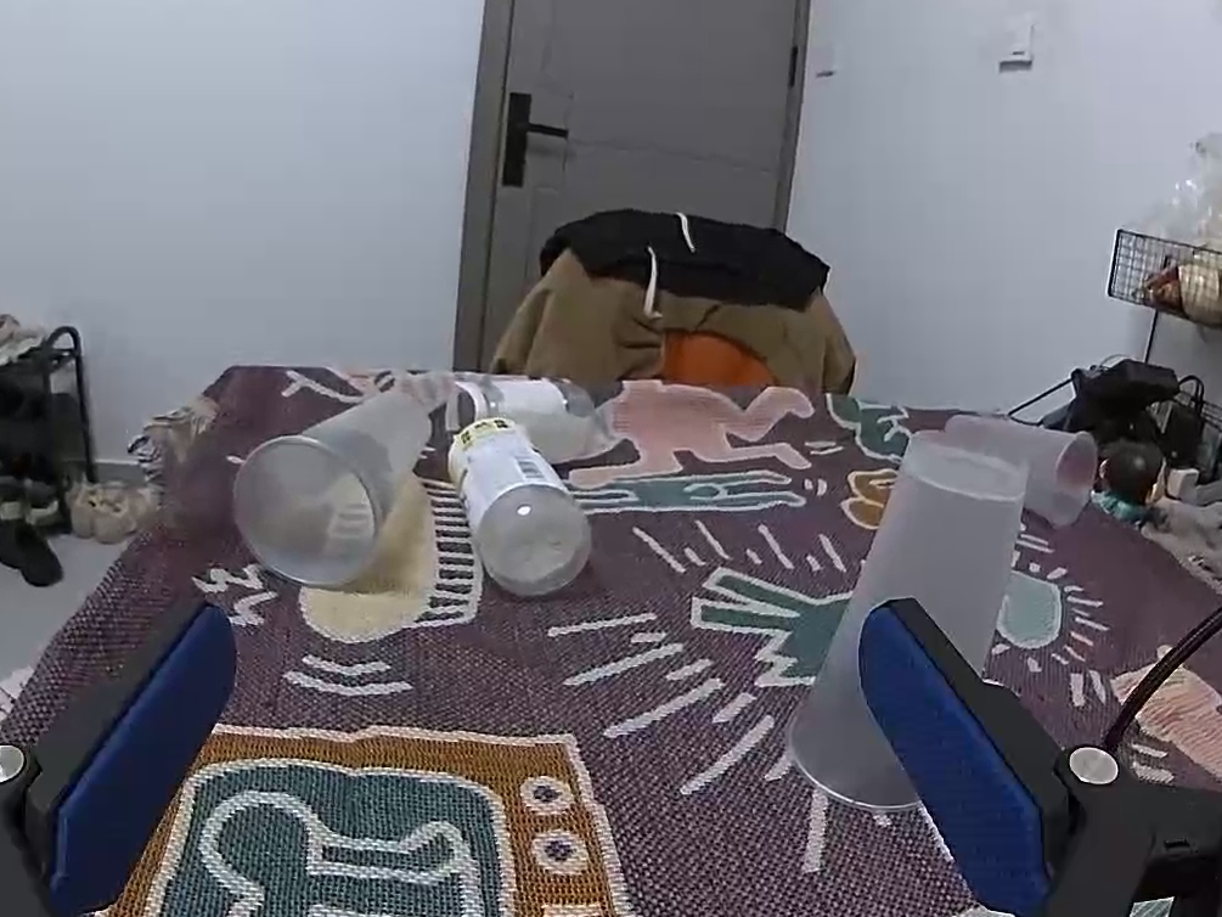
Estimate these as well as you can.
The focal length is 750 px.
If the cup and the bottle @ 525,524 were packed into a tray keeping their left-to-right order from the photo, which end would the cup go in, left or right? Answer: right
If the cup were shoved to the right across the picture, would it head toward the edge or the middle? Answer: the edge
